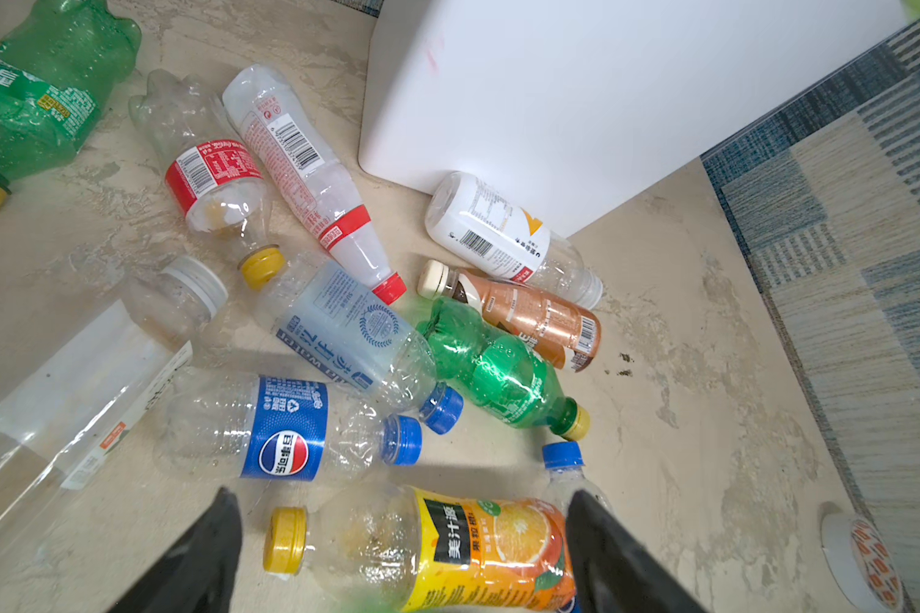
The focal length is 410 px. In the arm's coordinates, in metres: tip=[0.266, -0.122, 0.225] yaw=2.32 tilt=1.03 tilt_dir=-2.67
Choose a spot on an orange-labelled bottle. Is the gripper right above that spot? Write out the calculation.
Orange-labelled bottle: at (480, 549)
Going straight down, the gripper lands at: (283, 514)
Offset right in the image ≈ 0.115 m
Offset up in the image ≈ -0.018 m
Image right, in the arm's axes = (cos(yaw), sin(yaw)) = (cos(2.32), sin(2.32)) = (-0.681, 0.732)
Image up, in the arm's axes = (-sin(yaw), cos(yaw)) = (-0.732, -0.681)
Move = offset right × image right + offset up × image up = 0.115 × (-0.681, 0.732) + (-0.018) × (-0.732, -0.681) = (-0.065, 0.096) m
New position = tip + move = (0.266, -0.122) + (-0.065, 0.096) = (0.201, -0.026) m
Distance to move = √((-0.065)² + 0.096²) = 0.116 m
Lined up (within 0.02 m)? 0.116 ≥ 0.02, so no
